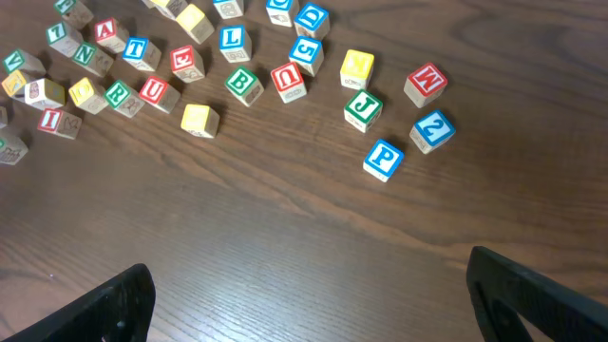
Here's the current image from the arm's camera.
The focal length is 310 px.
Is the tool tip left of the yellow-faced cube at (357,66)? Yes.
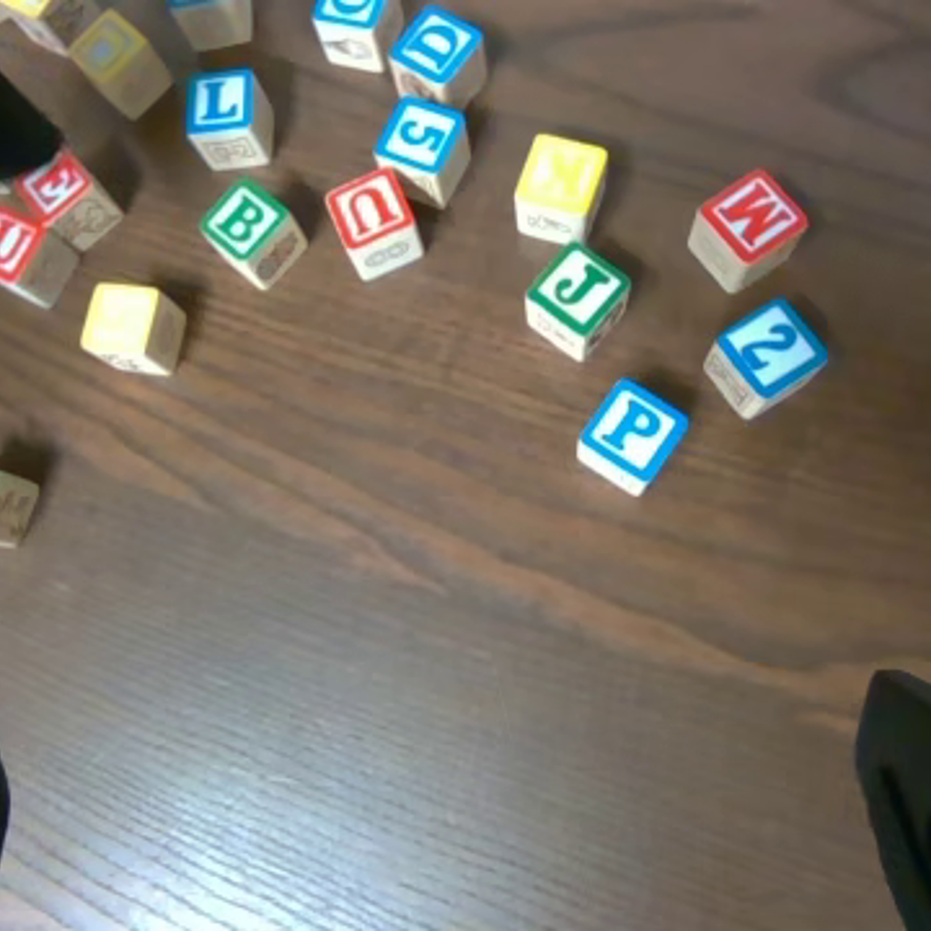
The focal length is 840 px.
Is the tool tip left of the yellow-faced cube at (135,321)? No.
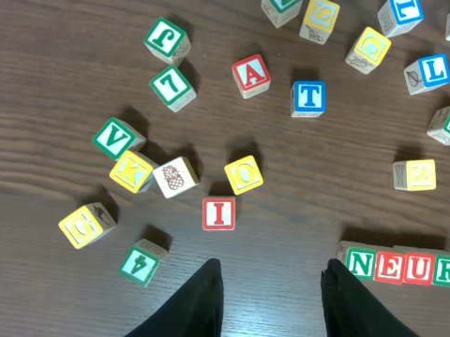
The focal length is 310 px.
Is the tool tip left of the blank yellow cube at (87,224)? No.
